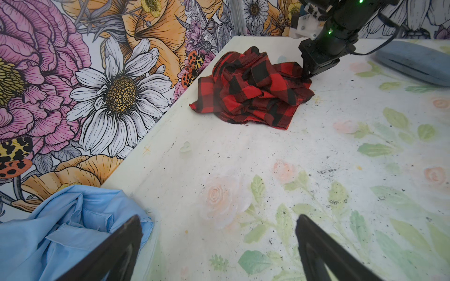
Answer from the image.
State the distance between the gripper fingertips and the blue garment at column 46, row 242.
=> 39.3 cm
